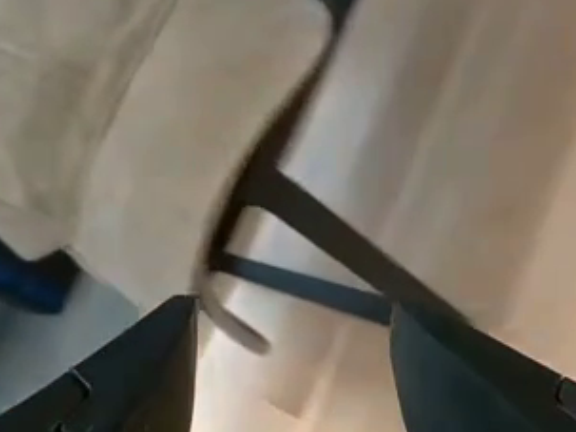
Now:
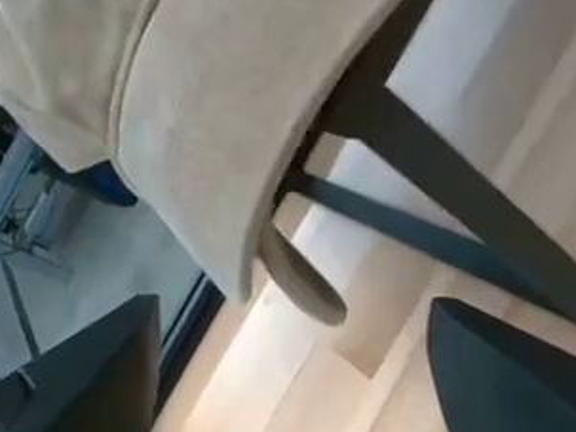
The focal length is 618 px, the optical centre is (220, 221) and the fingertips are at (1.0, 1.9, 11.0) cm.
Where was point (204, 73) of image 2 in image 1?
[151, 165]
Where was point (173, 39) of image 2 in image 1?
[127, 147]
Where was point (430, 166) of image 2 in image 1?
[326, 231]
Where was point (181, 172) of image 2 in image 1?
[138, 233]
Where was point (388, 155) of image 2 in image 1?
[292, 222]
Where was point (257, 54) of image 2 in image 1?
[189, 154]
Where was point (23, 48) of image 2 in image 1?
[3, 157]
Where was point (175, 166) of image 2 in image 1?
[132, 230]
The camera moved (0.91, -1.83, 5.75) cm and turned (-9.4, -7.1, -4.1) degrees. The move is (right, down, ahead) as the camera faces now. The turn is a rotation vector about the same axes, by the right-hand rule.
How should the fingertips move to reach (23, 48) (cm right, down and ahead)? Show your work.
Match in image 1: (3, 157)
Lens distortion: small
Corrected for the turn = (3, 157) rotated by (9.4, 7.1, 4.1) degrees = (89, 43)
Disparity in x = 89 - 23 = 66 px
Pixels from centre = 89 - 220 = -131 px
Depth = (focal length · move right - pixels from centre · move ahead) / disparity = (618 · 0.91 - (-131) · 5.75) / 66 = (562.38 - (-753.25)) / 66 = 1315.63 / 66 = 19.9 cm
Right of the camera = (x - centre x) · depth / focal length = (23 - 220) · 19.9 / 618 = -6.3 cm
Down from the camera = (y - centre y) · depth / focal length = (48 - 221) · 19.9 / 618 = -5.6 cm
Offset = (right, down, depth) - fingertips = (-6.3, -5.6, 19.9) - (1.0, 1.9, 11.0) = (-7.3, -7.5, 8.9) cm
Would the fingertips close on that exact spot? no
